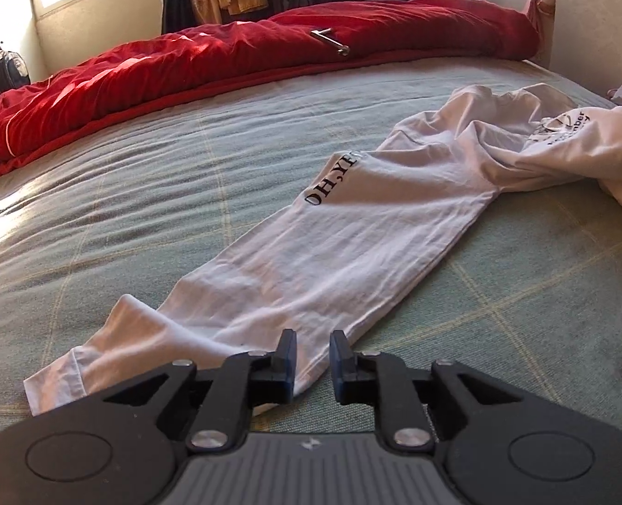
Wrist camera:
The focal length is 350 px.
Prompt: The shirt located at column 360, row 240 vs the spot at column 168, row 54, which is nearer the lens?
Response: The shirt located at column 360, row 240.

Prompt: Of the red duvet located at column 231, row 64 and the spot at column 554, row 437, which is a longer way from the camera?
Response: The red duvet located at column 231, row 64.

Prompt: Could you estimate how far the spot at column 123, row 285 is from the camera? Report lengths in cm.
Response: 25 centimetres.

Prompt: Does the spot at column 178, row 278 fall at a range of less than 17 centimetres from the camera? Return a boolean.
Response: False

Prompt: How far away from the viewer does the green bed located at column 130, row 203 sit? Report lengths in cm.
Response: 35 centimetres.

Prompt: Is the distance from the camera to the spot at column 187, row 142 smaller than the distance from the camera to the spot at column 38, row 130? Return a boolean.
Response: True

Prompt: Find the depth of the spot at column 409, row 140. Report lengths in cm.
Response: 38 centimetres.

